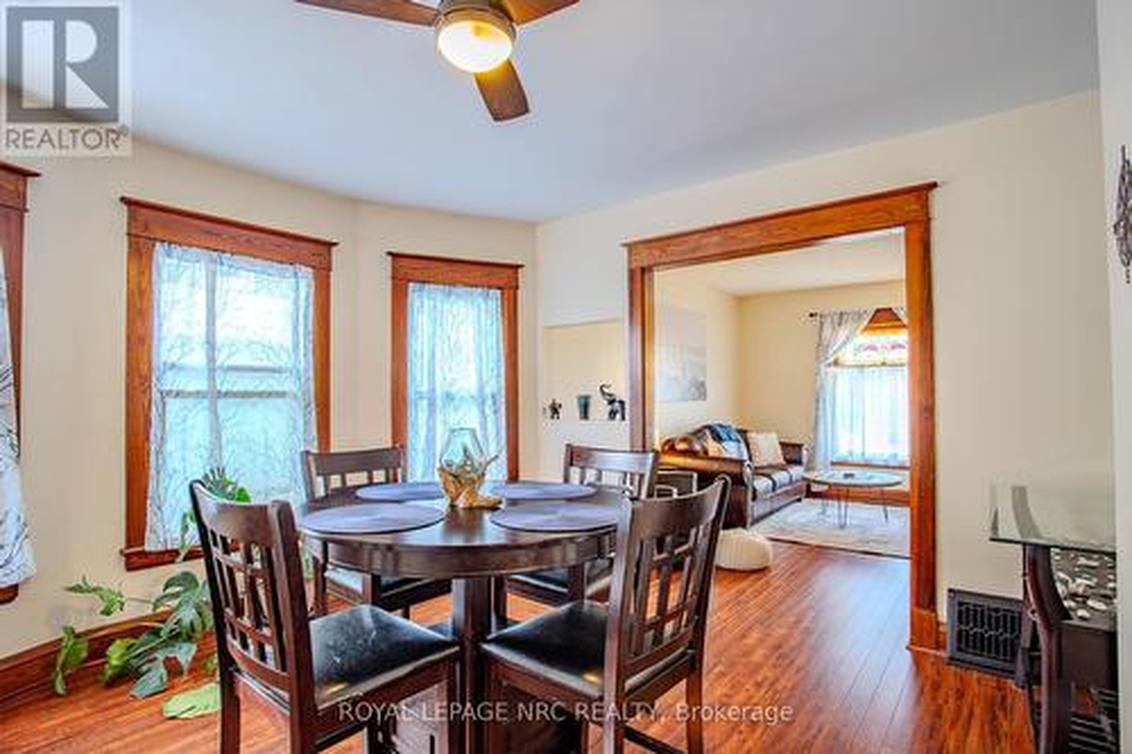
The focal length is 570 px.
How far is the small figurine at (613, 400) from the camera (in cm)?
406.6
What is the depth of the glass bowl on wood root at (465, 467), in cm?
200.7
